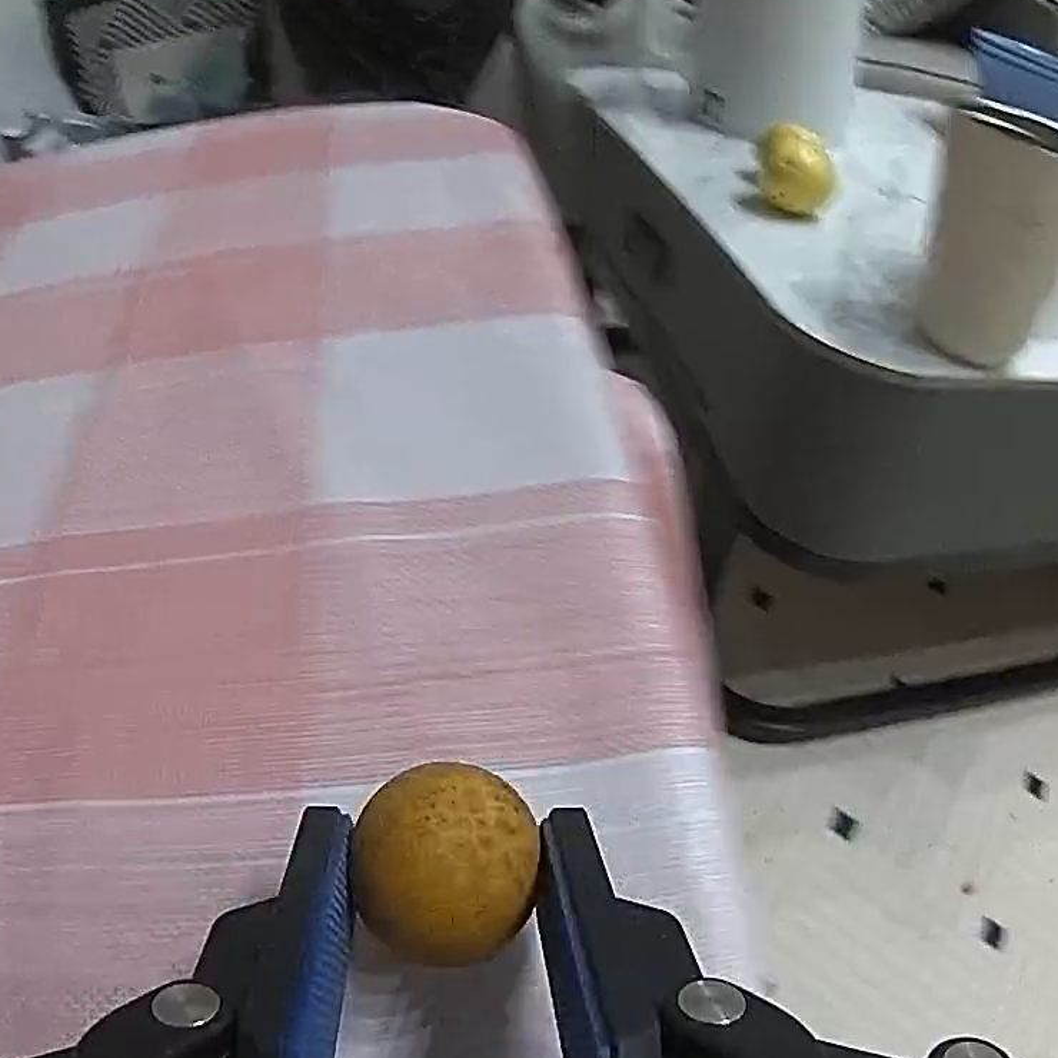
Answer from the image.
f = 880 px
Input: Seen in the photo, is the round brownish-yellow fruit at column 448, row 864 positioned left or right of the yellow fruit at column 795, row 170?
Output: left
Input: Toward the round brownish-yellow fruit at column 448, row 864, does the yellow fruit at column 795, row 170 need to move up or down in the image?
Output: down
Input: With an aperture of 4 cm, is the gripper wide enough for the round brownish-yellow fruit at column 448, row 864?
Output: yep
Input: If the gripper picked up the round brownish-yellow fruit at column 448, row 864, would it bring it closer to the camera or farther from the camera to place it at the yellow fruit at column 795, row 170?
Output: farther
